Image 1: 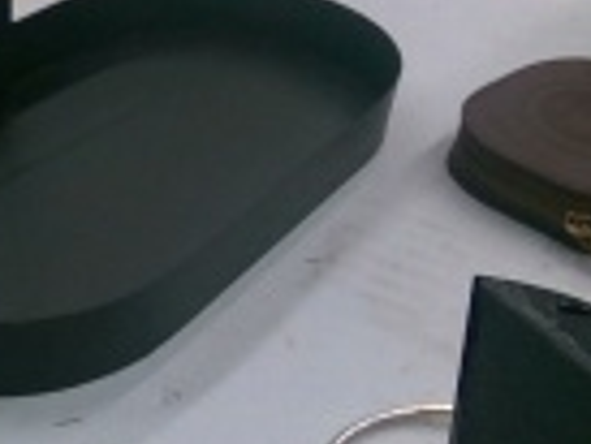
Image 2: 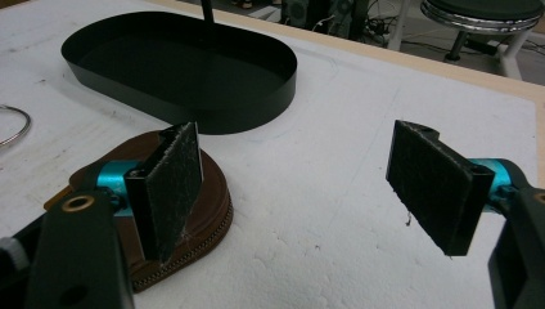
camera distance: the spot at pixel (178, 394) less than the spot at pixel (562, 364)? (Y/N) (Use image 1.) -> N
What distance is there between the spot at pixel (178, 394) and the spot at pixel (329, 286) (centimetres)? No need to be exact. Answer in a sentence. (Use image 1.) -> A string stretched from the spot at pixel (178, 394) to the spot at pixel (329, 286) would measure 8 cm.
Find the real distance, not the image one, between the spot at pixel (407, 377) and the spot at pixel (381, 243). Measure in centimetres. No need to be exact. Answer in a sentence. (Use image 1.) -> Between the spot at pixel (407, 377) and the spot at pixel (381, 243), the distance is 7 cm.
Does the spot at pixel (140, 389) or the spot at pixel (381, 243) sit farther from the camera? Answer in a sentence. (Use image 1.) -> Between the spot at pixel (140, 389) and the spot at pixel (381, 243), the greater distance from the camera belongs to the spot at pixel (381, 243).
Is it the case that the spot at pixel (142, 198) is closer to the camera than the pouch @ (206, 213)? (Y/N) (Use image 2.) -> Y
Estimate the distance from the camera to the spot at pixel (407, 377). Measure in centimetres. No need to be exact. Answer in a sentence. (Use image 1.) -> The image puts the spot at pixel (407, 377) at a depth of 31 cm.
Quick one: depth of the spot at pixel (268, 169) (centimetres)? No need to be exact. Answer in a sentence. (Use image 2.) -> The z-distance from the camera to the spot at pixel (268, 169) is 23 cm.
